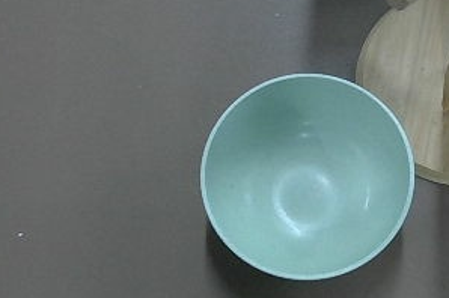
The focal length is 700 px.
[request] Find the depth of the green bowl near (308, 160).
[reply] 0.479 metres.
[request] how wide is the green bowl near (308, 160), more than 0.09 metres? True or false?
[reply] True.
